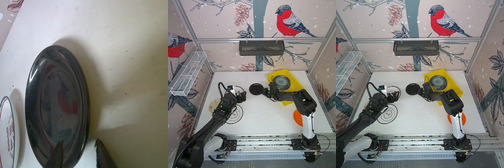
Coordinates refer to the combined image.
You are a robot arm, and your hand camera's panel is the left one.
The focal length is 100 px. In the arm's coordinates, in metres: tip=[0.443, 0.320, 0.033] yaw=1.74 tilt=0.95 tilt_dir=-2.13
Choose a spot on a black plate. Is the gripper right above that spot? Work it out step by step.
Black plate: at (56, 100)
Going straight down, the gripper lands at: (83, 143)
Offset right in the picture ~ -0.046 m
Offset up in the picture ~ 0.038 m
Picture right, in the arm's axes = (cos(yaw), sin(yaw)) = (cos(1.74), sin(1.74)) = (-0.168, 0.986)
Picture up, in the arm's axes = (-sin(yaw), cos(yaw)) = (-0.986, -0.168)
Move = offset right * picture right + offset up * picture up = -0.046 * (-0.168, 0.986) + 0.038 * (-0.986, -0.168) = (-0.030, -0.052) m
Goal = tip + move = (0.443, 0.320) + (-0.030, -0.052) = (0.413, 0.268) m
Distance to move = sqrt((-0.030)**2 + (-0.052)**2) = 0.060 m
Lined up (within 0.02 m)? 0.060 >= 0.02, so no
